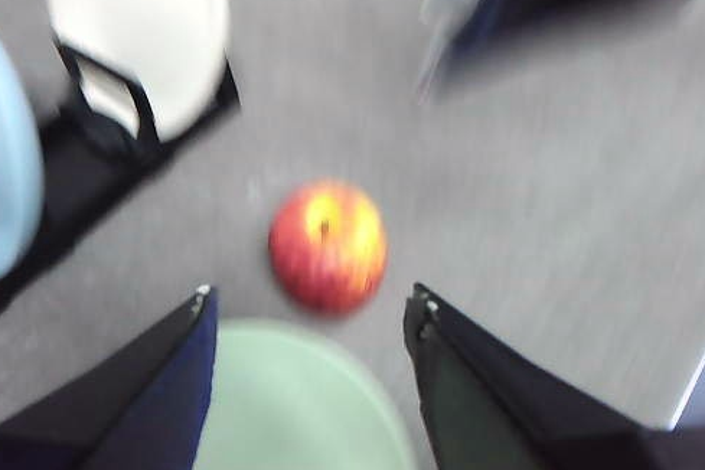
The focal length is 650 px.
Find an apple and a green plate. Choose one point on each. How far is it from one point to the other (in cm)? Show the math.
Apple: pixel (326, 240), depth ≈ 38.6 cm
Green plate: pixel (304, 440), depth ≈ 36.7 cm
Difference across the image ≈ 11.1 cm
Depth difference = 38.6 - 36.7 = 1.9 cm
Total distance = √(difference across the image² + depth difference²) = √(11.1² + 1.9²) = 11.3 cm
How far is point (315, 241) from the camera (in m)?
0.387
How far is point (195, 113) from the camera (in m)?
0.483
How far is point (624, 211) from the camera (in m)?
0.438
